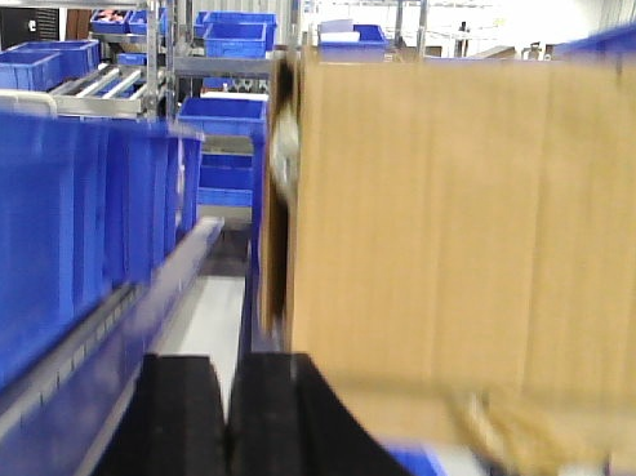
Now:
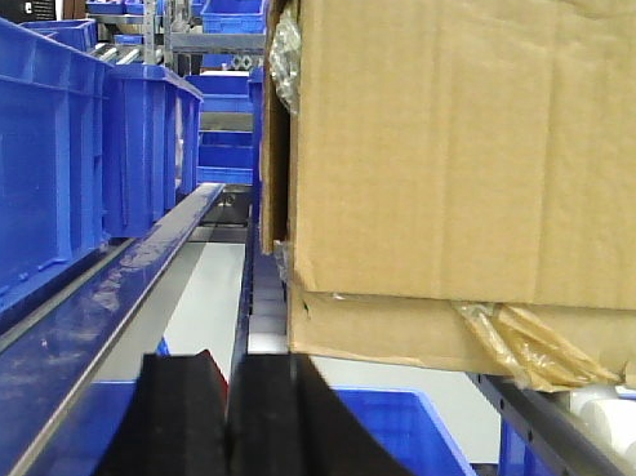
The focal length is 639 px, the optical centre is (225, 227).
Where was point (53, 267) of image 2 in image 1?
[54, 324]
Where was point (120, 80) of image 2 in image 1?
[124, 136]
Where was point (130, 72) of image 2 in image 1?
[134, 128]
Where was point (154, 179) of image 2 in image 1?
[155, 226]
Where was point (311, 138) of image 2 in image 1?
[309, 233]
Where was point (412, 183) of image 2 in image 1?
[405, 280]
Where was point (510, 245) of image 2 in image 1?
[499, 343]
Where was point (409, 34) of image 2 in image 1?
[404, 138]
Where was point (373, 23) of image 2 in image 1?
[370, 127]
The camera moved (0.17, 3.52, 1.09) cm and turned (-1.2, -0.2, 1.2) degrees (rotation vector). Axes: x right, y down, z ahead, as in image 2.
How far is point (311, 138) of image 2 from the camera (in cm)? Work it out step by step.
In image 1: (309, 233)
Lens distortion: small
Without the rotation = (309, 233) rotated by (1.2, 0.2, -1.2) degrees = (311, 218)
Shift in y = 218 - 138 = 80 px
Pixels from centre = 218 - 227 = -9 px
Depth = (focal length * move down - pixels from centre * move ahead) / shift = (639 * 3.52 - (-9) * 1.09) / 80 = (2249.28 - (-9.81)) / 80 = 2259.09 / 80 = 28.2 cm
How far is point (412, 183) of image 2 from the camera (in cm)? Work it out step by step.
In image 1: (405, 280)
Lens distortion: small
Without the rotation = (405, 280) rotated by (1.2, 0.2, -1.2) degrees = (408, 263)
Shift in y = 263 - 183 = 80 px
Pixels from centre = 263 - 227 = 36 px
Depth = (focal length * move down - pixels from centre * move ahead) / shift = (639 * 3.52 - 36 * 1.09) / 80 = (2249.28 - 39.24) / 80 = 2210.04 / 80 = 27.6 cm
